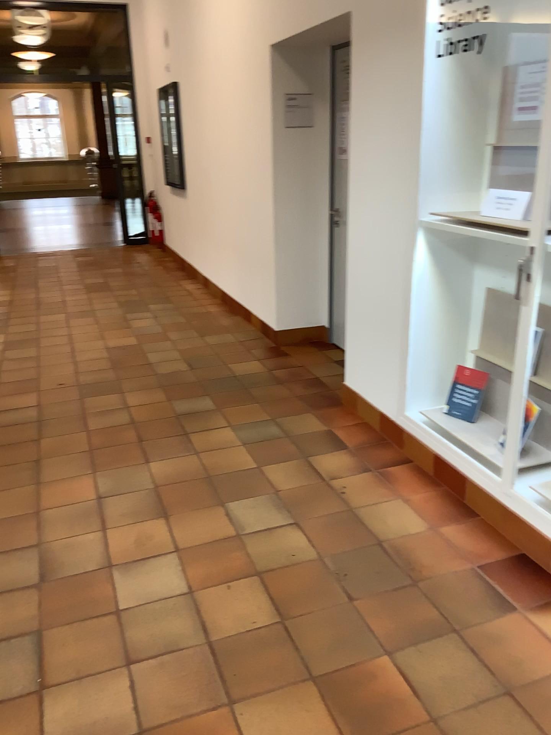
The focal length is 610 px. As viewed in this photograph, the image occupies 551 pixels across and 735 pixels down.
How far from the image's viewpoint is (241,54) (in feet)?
16.1

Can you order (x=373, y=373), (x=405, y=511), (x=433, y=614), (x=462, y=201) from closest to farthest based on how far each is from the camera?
(x=433, y=614) < (x=405, y=511) < (x=462, y=201) < (x=373, y=373)

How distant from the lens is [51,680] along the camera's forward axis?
1.81 metres

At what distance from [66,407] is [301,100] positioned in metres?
2.59

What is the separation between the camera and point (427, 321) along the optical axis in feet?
9.66

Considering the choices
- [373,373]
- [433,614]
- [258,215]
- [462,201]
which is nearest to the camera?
[433,614]

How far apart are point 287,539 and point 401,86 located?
207cm

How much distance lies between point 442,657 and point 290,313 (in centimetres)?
317

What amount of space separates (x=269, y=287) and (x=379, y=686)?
3365 millimetres

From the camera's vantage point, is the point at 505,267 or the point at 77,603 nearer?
the point at 77,603

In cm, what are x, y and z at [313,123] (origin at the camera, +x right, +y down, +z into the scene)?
(27, -164, 425)

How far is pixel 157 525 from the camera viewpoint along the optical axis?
2.53 metres

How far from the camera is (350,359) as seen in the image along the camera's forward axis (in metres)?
3.62

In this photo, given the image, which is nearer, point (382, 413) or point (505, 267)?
point (505, 267)

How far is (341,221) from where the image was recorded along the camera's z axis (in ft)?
14.8

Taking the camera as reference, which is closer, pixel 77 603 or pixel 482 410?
pixel 77 603

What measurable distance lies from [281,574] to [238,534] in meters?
0.30

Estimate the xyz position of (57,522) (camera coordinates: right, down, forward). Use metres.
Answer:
(-0.91, 0.68, 2.55)

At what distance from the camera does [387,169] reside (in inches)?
119

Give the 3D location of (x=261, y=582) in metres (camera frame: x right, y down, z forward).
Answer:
(-0.05, 0.80, 2.19)

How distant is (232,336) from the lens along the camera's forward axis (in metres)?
4.98

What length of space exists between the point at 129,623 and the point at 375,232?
2.18m

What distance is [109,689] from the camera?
1.77 metres
